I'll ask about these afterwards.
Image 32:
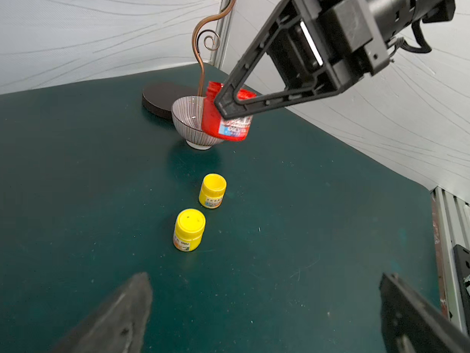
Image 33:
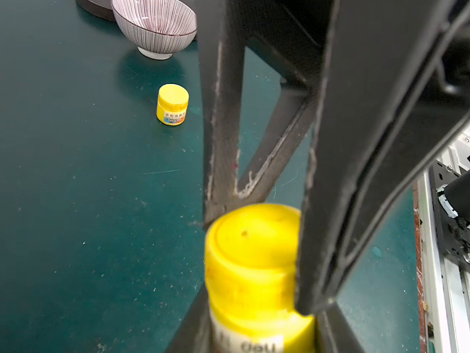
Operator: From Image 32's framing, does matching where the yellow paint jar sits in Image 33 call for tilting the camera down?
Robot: yes
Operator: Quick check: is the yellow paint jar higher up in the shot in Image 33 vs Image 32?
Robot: yes
